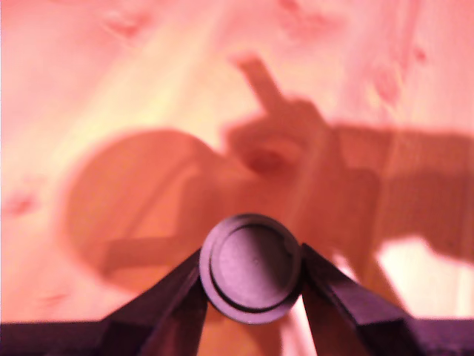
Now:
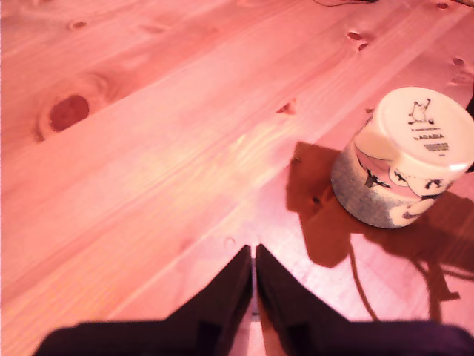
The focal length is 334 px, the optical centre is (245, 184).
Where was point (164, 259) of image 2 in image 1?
out of view
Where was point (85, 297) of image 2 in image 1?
out of view
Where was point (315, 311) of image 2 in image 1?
on the gripper
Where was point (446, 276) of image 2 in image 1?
out of view
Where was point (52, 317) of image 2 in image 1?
out of view
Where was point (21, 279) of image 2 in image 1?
out of view
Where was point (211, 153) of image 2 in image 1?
out of view
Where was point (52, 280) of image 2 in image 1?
out of view
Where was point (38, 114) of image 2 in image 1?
out of view
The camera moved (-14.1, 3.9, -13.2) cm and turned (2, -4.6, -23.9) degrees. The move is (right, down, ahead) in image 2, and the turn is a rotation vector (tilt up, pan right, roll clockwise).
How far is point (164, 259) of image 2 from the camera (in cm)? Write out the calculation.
Same point in image 1: out of view, so can't triangulate
Estimated depth ≈ 24.3 cm
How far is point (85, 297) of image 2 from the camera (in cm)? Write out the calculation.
Same point in image 1: out of view, so can't triangulate
Estimated depth ≈ 22.3 cm
